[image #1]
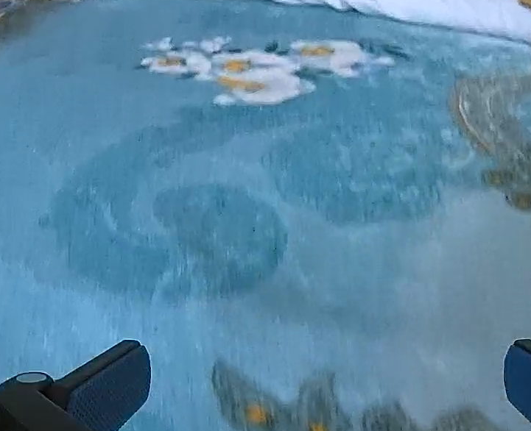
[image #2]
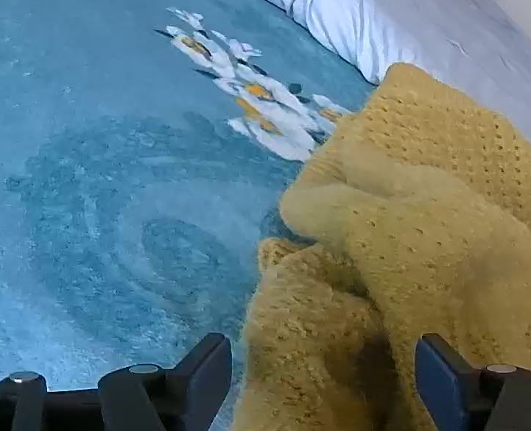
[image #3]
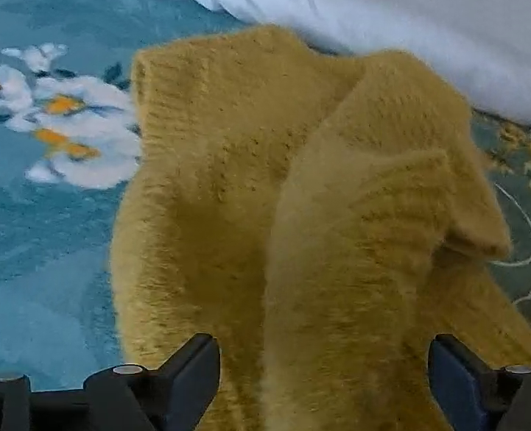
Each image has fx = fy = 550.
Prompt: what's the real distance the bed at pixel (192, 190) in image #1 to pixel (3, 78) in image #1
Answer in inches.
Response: ~10.9 in.

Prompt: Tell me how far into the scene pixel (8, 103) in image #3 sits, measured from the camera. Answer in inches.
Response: ~12.7 in.

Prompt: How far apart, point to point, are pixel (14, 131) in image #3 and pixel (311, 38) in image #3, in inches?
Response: ~9.6 in.

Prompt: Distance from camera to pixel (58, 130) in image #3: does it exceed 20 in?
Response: No.

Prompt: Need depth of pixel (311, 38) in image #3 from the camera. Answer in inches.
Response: ~16.9 in.

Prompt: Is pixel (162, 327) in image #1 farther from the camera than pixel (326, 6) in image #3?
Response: No.

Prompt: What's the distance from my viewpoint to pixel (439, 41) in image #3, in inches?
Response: ~16.7 in.

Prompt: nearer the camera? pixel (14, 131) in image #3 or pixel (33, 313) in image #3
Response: Pixel (33, 313) in image #3.

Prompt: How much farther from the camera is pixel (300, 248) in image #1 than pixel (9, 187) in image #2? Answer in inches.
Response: 1.8 in.

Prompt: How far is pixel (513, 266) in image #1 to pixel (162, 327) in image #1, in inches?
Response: ~6.8 in.

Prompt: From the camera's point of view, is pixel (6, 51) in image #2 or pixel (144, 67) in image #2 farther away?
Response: Pixel (144, 67) in image #2.

